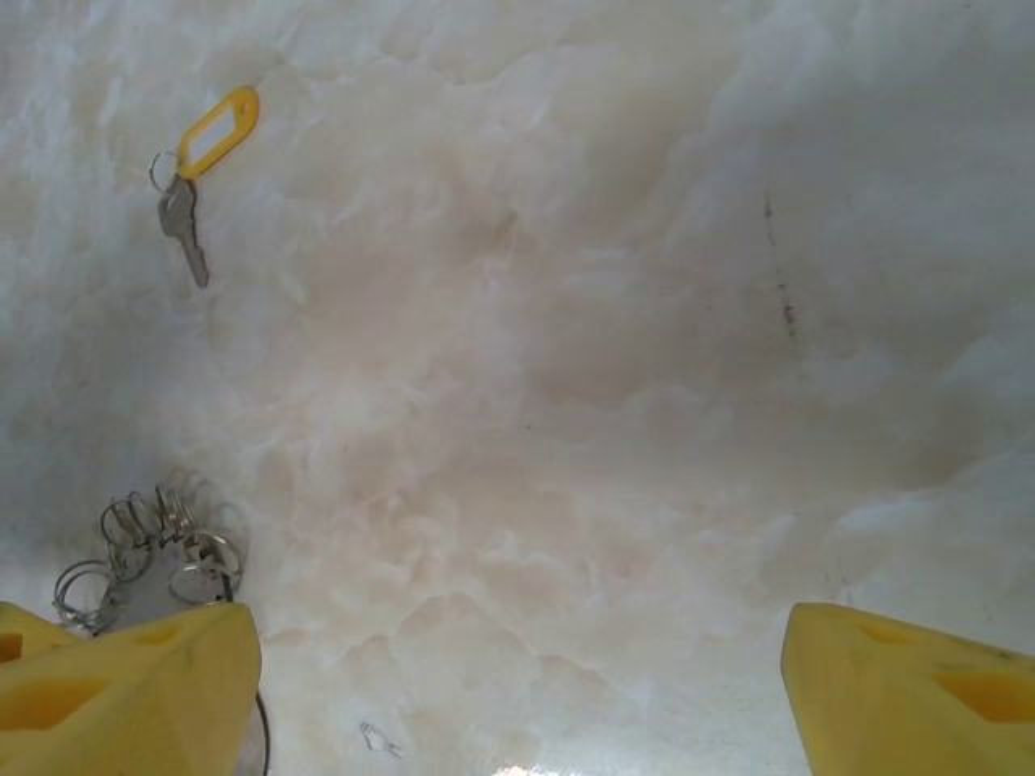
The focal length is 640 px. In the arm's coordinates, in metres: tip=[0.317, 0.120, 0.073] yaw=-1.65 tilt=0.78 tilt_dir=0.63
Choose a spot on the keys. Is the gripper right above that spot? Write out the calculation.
Keys: at (188, 227)
Spot straight below the gripper: (670, 573)
Error right in the picture ≈ -0.198 m
Error up in the picture ≈ 0.124 m
Picture right, in the arm's axes = (cos(yaw), sin(yaw)) = (cos(-1.65), sin(-1.65)) = (-0.079, -0.997)
Picture up, in the arm's axes = (-sin(yaw), cos(yaw)) = (0.997, -0.079)
Move = error right · picture right + error up · picture up = -0.198 · (-0.079, -0.997) + 0.124 · (0.997, -0.079) = (0.139, 0.188) m
Goal = tip + move = (0.317, 0.120) + (0.139, 0.188) = (0.456, 0.308) m
Distance to move = √(0.139² + 0.188²) = 0.234 m
Lined up (within 0.02 m)? 0.234 ≥ 0.02, so no
